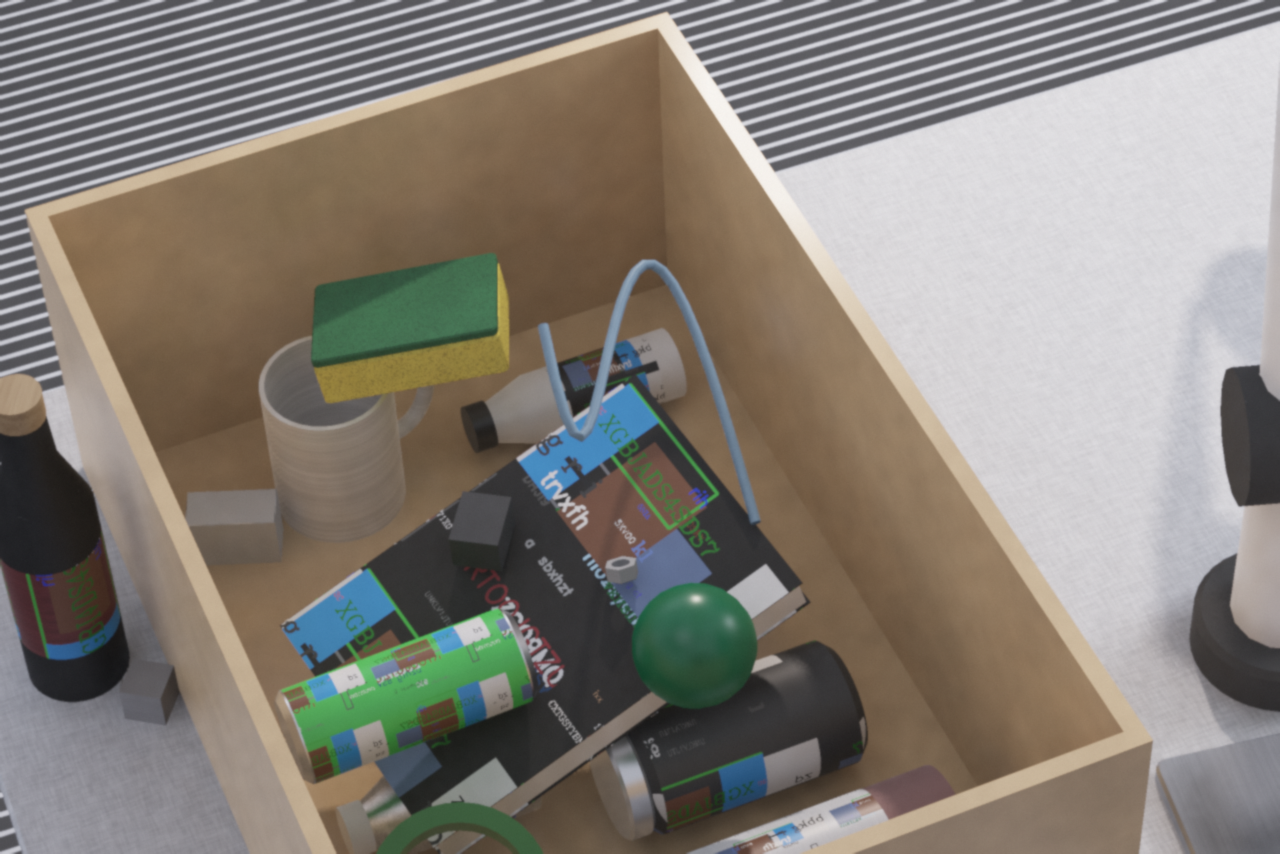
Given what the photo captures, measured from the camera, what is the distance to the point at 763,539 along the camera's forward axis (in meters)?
1.913

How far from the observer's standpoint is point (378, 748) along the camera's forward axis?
1849mm

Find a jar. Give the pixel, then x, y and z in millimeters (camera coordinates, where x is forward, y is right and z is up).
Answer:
(735, 745), at (1914, 52, -174)

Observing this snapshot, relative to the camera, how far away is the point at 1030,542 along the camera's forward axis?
2.093 meters

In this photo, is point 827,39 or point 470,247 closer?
point 470,247

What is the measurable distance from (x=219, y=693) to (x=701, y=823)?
0.956ft

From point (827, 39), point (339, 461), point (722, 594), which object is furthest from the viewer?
point (827, 39)

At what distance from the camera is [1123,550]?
2.086 m

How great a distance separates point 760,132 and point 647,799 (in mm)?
1407

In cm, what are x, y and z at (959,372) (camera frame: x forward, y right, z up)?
(218.9, 20.0, 3.4)

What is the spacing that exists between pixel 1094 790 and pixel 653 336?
0.534 m

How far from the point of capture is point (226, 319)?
2.107m

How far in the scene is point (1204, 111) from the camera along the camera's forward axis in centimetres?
234.2

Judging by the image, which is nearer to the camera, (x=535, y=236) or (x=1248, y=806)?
(x=1248, y=806)

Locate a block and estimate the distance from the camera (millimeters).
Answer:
[482,531], 1918 millimeters

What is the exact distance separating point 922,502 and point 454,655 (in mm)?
269

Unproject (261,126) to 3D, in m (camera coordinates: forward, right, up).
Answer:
(3.254, -0.352, 0.280)

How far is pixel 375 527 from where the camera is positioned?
2.108 m

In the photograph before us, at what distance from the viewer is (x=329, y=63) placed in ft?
10.861
